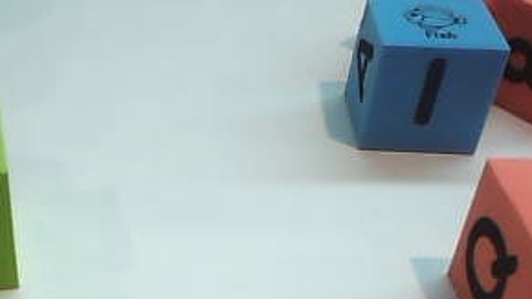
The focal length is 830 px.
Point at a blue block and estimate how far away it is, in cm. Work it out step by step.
Position in the image: (430, 59)
Edge pixels: (352, 70), (502, 76)
Apparent size = sqrt((502 - 352)**2 + (76 - 70)**2) = 150 px
Actual size ~ 6.2 cm
Depth = focal length * actual size / apparent size = 830 * 6.2 / 150 = 34.3 cm
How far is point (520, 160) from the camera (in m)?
0.270
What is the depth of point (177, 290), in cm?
29.3
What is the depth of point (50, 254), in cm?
30.8
